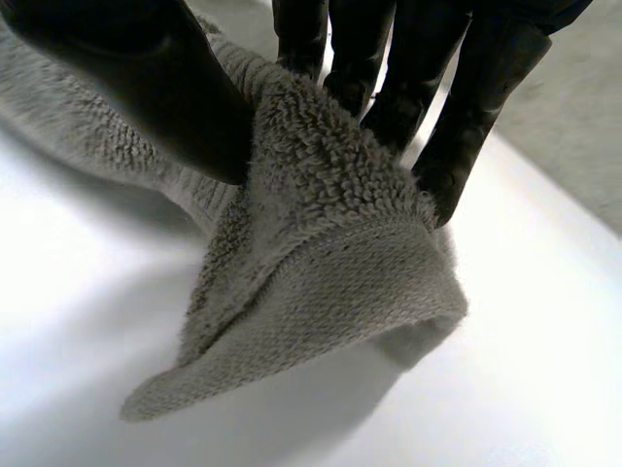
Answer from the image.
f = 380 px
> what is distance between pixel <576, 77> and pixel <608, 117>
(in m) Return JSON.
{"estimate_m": 0.069}
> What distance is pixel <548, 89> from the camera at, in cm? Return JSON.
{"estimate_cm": 54.4}
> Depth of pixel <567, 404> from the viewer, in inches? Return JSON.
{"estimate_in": 8.9}
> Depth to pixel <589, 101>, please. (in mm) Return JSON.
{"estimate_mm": 517}
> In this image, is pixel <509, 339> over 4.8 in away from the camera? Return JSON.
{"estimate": true}
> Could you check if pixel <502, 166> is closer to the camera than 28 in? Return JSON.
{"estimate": true}
